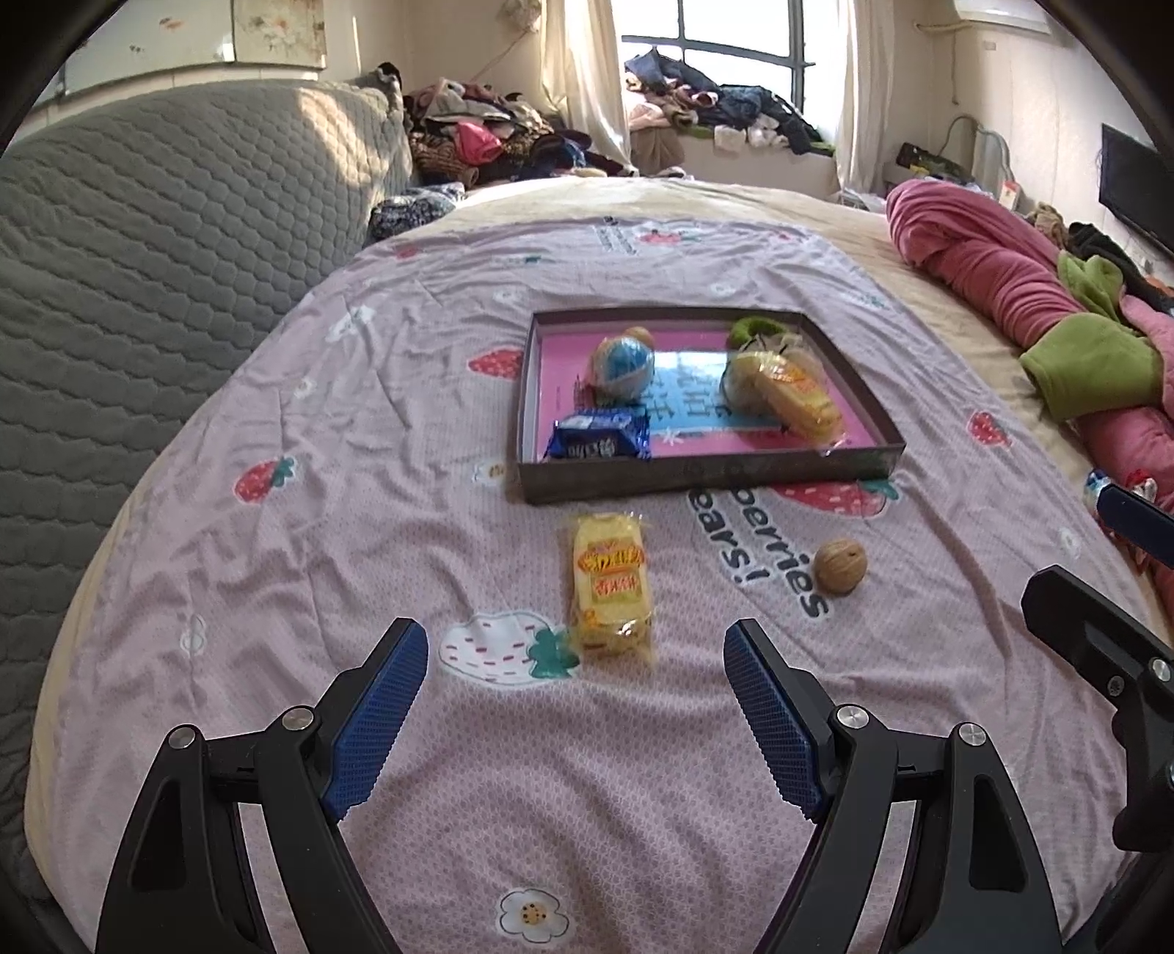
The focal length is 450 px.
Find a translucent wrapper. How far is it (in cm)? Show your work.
Position in the image: (609, 561)
Edges: (573, 585), (648, 587)
Apparent size = √((648 − 573)² + (587 − 585)²) = 75 px
Actual size ≈ 3.9 cm
Distance = focal length × actual size ÷ apparent size = 450 × 3.9 ÷ 75 = 23.4 cm
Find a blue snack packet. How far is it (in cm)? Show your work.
Position in the image: (596, 432)
Edges: (552, 433), (649, 433)
Apparent size = 649 − 552 = 97 px
Actual size ≈ 6.6 cm
Distance = focal length × actual size ÷ apparent size = 450 × 6.6 ÷ 97 = 30.6 cm
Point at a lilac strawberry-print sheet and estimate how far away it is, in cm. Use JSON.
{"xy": [552, 800], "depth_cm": 17.4}
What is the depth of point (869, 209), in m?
1.82
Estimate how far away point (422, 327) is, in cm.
48.8
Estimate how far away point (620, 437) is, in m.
0.29
